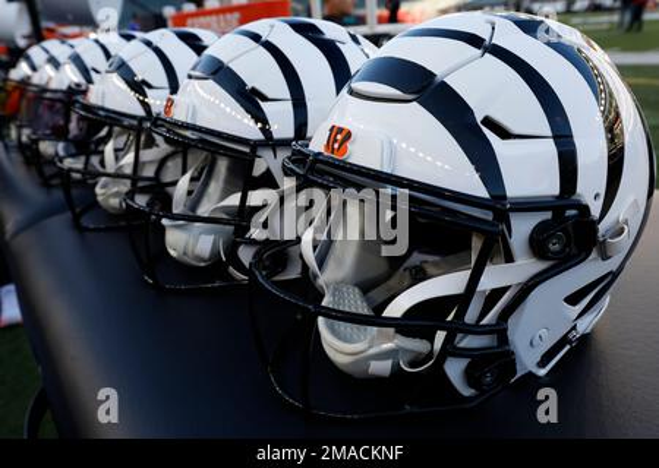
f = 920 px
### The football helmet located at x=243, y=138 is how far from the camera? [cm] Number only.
81.2

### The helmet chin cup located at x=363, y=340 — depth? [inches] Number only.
26.2

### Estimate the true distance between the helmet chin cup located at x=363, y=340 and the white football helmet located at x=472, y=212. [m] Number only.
0.125

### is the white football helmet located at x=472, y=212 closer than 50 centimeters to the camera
no

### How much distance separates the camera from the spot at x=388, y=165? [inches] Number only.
25.0

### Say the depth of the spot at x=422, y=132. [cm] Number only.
63.4

